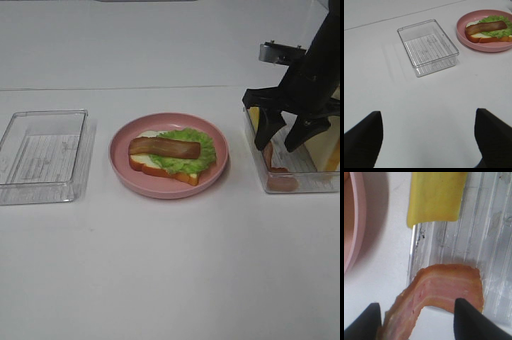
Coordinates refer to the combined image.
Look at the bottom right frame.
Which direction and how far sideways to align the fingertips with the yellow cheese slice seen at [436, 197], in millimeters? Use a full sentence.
The lateral offset of the yellow cheese slice seen at [436, 197] from the gripper fingertips is 17 mm to the right.

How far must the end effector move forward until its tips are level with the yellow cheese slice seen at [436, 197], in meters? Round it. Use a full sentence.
Ignoring sideways offset, the yellow cheese slice seen at [436, 197] is ahead of the fingertips along the tool axis by 0.05 m.

